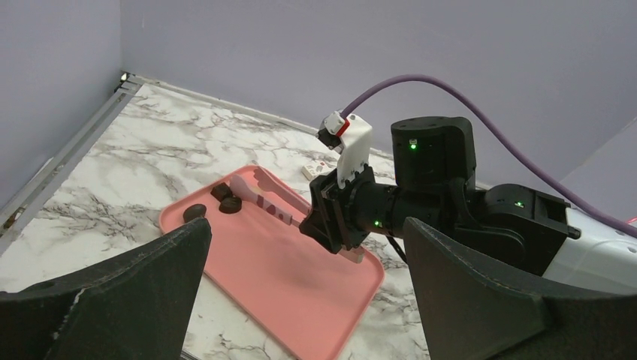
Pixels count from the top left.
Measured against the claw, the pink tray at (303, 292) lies left.
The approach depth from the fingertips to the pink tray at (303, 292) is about 10 centimetres.
